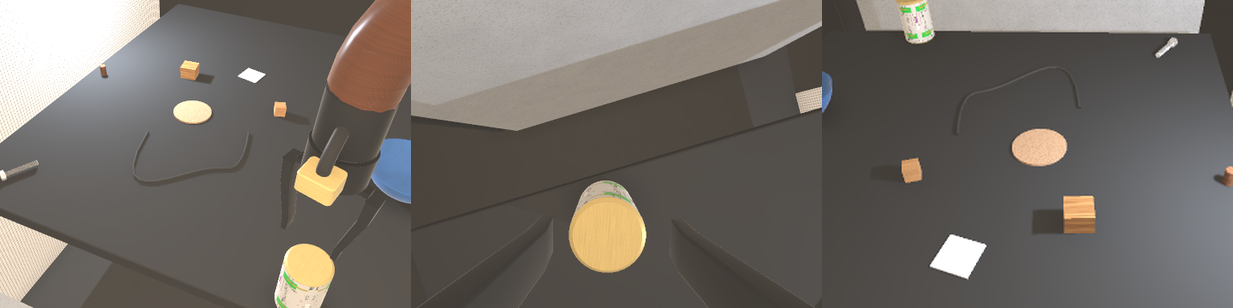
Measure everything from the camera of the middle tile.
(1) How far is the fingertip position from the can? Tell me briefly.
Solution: Around 3.9 inches to the can.
